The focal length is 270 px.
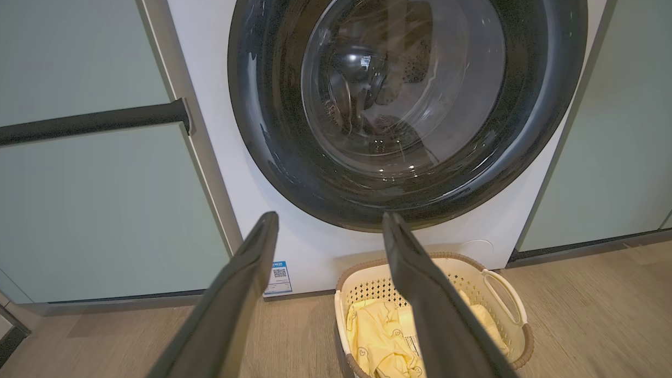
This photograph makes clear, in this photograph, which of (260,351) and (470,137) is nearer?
(470,137)

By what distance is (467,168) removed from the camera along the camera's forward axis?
44.1 cm

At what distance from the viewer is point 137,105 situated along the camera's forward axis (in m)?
0.368

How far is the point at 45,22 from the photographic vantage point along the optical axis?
0.299 meters

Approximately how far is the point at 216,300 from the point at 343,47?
0.375 metres

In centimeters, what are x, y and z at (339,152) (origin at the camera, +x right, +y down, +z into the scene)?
(0.5, -6.1, 45.5)

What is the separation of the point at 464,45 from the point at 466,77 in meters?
0.047

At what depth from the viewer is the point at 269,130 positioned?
1.246ft

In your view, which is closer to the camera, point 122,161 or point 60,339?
point 122,161

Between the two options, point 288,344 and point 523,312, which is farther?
point 288,344

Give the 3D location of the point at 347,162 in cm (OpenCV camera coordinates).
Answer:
(1.9, -4.5, 46.1)

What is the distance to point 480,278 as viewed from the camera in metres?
0.508

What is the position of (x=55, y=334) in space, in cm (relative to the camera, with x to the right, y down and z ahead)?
(-71.6, 37.2, 63.8)

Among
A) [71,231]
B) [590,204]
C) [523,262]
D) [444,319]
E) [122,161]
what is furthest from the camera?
[523,262]

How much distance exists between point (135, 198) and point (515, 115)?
0.629 meters

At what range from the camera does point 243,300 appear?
7.3 cm

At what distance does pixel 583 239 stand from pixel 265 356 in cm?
77.3

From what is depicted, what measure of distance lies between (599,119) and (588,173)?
0.386 ft

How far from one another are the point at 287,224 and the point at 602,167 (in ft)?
2.025

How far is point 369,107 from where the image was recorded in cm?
42.4

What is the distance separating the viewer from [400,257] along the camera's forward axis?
78 mm

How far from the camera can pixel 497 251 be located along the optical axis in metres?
0.613

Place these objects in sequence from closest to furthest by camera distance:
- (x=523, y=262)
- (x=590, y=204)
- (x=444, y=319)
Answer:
(x=444, y=319), (x=590, y=204), (x=523, y=262)
